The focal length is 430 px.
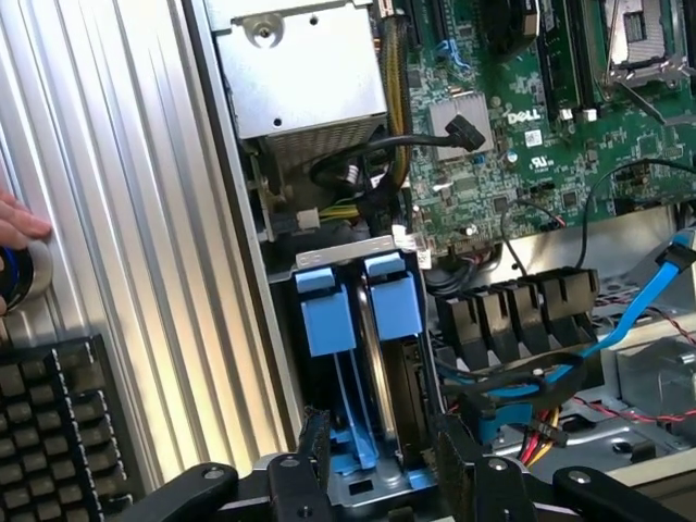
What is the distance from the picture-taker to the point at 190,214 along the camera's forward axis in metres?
0.338

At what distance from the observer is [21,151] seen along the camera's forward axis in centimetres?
32.1

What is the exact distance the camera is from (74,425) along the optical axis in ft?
1.009

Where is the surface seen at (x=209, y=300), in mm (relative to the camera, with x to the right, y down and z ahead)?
(-111, 28, 346)

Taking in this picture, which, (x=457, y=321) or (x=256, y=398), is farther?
(x=256, y=398)

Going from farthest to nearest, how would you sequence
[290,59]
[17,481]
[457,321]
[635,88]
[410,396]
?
1. [635,88]
2. [17,481]
3. [457,321]
4. [410,396]
5. [290,59]

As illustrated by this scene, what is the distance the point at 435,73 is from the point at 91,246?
0.976ft

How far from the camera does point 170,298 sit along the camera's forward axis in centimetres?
34.2

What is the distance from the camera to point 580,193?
345 millimetres

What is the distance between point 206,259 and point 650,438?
1.039 ft

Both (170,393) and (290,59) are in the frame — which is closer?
(290,59)

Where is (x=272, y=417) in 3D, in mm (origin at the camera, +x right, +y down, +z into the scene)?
(-63, 127, 360)

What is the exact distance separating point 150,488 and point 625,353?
1.216ft

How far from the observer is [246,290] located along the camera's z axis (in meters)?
0.348

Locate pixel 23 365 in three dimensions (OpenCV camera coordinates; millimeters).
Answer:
(-228, 71, 298)

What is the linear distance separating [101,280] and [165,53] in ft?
0.600

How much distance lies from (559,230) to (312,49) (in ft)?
0.911

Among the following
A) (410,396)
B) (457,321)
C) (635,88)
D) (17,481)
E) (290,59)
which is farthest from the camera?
(635,88)

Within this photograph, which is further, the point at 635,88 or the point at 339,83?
the point at 635,88

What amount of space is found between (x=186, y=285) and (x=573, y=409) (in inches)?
11.57

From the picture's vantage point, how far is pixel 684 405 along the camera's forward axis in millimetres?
220

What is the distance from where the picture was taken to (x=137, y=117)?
1.077 ft

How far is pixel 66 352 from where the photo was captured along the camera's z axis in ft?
1.006
